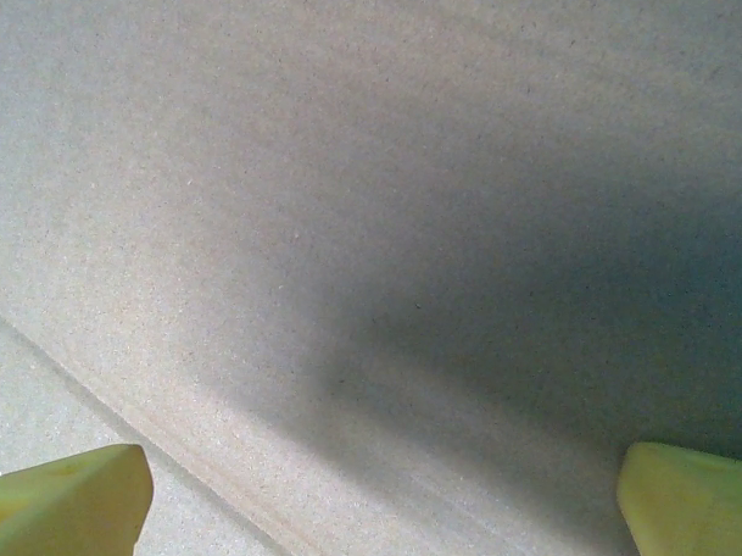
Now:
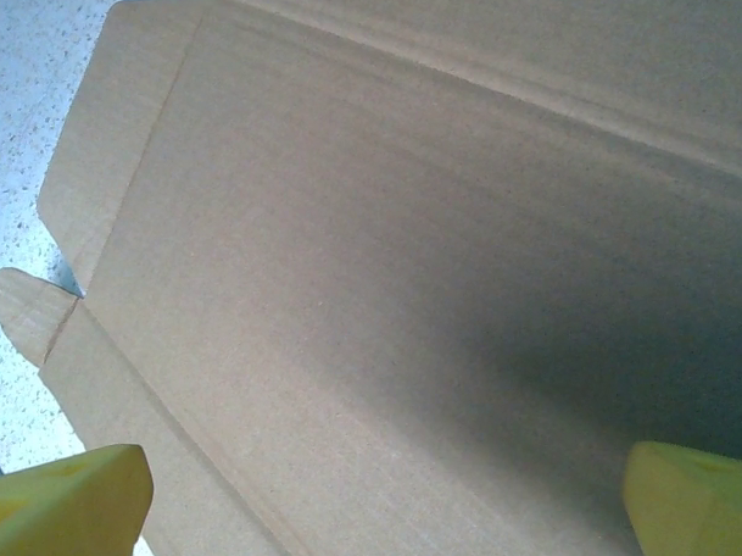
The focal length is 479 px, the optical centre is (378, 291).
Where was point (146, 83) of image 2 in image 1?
out of view
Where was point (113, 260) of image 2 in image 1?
out of view
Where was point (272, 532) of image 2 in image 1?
[269, 539]
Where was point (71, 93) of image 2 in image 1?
out of view
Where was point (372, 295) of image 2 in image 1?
[373, 224]
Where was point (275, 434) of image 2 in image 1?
[256, 420]
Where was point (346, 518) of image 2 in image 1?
[369, 516]
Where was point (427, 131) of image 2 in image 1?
out of view
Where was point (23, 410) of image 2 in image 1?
out of view
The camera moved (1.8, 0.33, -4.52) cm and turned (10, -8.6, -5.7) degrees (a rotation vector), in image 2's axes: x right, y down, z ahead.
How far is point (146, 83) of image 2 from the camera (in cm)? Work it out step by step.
Same point in image 1: out of view, so can't triangulate
Depth ≈ 23.5 cm
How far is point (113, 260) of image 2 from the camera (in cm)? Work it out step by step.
Same point in image 1: out of view, so can't triangulate
Depth ≈ 23.1 cm
